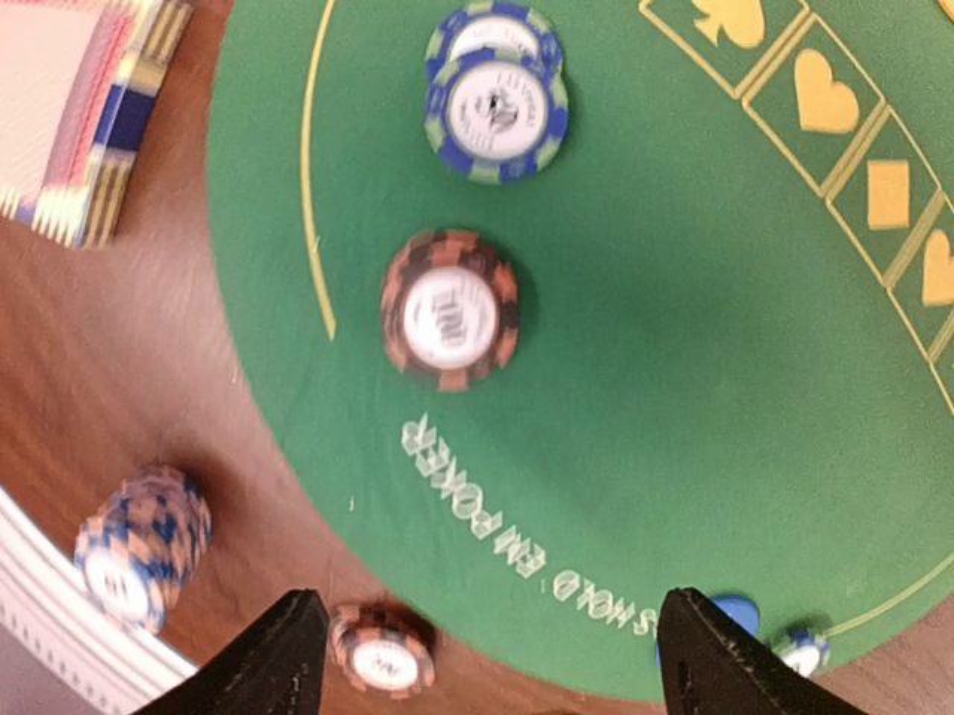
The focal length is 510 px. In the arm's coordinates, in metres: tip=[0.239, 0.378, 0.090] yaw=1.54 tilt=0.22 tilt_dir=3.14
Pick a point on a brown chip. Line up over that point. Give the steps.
Brown chip: pixel (449, 309)
Going straight down, the gripper lands at: (492, 475)
Offset right in the image ≈ -0.011 m
Offset up in the image ≈ 0.057 m
Image right, in the arm's axes = (cos(yaw), sin(yaw)) = (cos(1.54), sin(1.54)) = (0.031, 1.000)
Image up, in the arm's axes = (-sin(yaw), cos(yaw)) = (-1.000, 0.031)
Move = offset right × image right + offset up × image up = -0.011 × (0.031, 1.000) + 0.057 × (-1.000, 0.031) = (-0.057, -0.009) m
New position = tip + move = (0.239, 0.378) + (-0.057, -0.009) = (0.182, 0.369) m
Length of the move = √((-0.057)² + (-0.009)²) = 0.058 m
Already lined up (within 0.02 m)? 0.058 ≥ 0.02, so no
